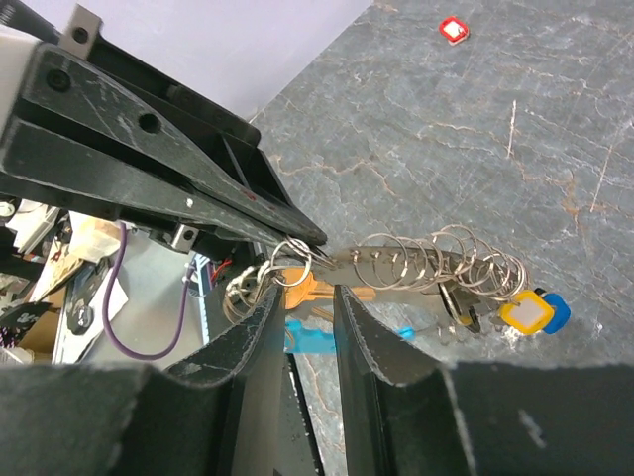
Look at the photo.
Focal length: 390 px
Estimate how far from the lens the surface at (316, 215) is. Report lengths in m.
approximately 0.488 m
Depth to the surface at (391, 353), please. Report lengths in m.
approximately 0.083 m
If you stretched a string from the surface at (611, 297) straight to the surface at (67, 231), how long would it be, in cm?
approximately 107.2 cm
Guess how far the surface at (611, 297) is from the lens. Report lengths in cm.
approximately 26.9 cm
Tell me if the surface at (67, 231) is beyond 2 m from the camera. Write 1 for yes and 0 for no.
0
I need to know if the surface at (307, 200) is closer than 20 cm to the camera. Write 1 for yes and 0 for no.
0
